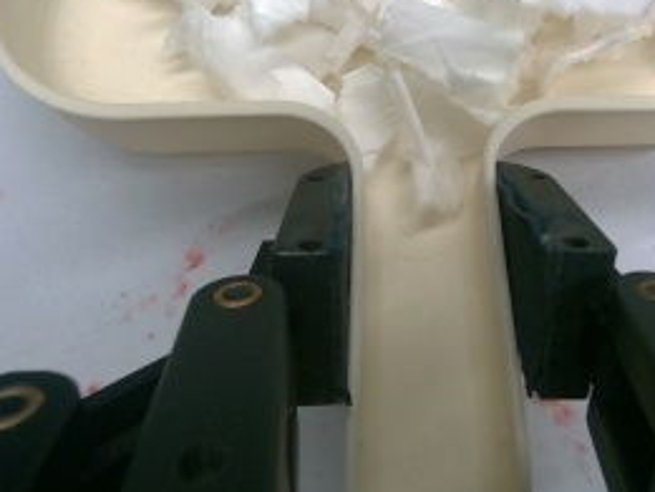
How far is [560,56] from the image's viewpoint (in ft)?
0.333

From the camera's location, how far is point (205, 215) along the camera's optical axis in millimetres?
129

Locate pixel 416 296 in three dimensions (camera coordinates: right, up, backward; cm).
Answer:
(1.6, -0.9, -9.6)

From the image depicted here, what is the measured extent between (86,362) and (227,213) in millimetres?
44

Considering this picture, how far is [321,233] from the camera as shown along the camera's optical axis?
0.075 metres

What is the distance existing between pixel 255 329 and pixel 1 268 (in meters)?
0.094

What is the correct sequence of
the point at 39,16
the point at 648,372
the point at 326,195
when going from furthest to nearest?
the point at 39,16, the point at 326,195, the point at 648,372

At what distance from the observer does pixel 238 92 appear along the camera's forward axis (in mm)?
108

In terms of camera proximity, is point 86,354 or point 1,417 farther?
point 86,354

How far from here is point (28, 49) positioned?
11.2 cm

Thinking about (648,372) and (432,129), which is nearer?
(648,372)

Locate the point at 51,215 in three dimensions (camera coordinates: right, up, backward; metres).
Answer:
(-0.063, 0.007, -0.133)

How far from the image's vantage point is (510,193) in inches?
3.35

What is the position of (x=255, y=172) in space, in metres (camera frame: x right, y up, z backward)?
(-0.016, 0.017, -0.130)

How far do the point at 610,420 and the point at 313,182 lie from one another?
0.185 feet

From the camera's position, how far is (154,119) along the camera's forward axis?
0.099 m

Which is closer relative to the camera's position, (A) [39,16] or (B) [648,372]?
(B) [648,372]

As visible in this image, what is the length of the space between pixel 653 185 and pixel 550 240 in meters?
0.069

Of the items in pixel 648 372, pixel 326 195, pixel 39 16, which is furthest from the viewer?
pixel 39 16

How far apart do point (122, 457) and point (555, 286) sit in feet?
0.182

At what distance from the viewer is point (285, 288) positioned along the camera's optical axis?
72mm

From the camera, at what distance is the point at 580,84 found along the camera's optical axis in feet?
0.340
